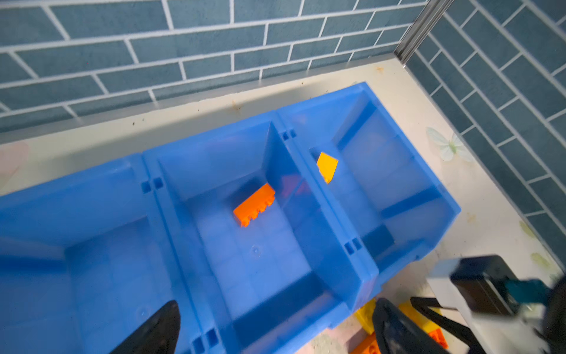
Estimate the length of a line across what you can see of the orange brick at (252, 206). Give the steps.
Physical span ≈ 6.3 cm
Endpoints: (238, 220), (273, 189)
Apparent span = √((273 - 238)² + (220 - 189)²) = 47 px
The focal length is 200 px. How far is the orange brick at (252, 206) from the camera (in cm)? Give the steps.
Depth = focal length · physical span / apparent span = 200 · 6.3 / 47 = 26.8 cm
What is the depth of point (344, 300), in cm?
23.1
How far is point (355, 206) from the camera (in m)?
0.337
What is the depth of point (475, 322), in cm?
15.2
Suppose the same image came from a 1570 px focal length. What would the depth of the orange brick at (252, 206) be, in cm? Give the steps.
Depth = focal length · physical span / apparent span = 1570 · 6.3 / 47 = 210.4 cm
